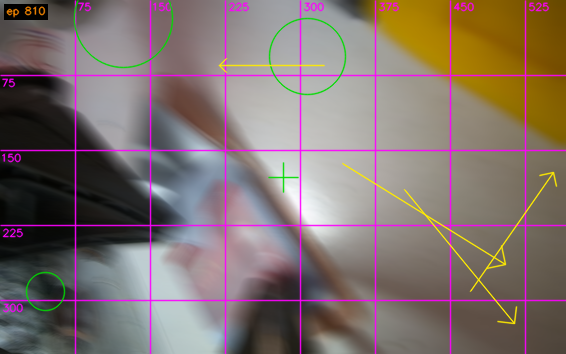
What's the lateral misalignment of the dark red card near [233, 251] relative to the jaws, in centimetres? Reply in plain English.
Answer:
Just about 2.0 cm to the left.
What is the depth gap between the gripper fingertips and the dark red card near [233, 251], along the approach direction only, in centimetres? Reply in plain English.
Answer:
Approximately 1.8 cm.
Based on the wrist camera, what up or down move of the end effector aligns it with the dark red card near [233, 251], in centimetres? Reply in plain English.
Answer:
The dark red card near [233, 251] is 0.5 cm up.
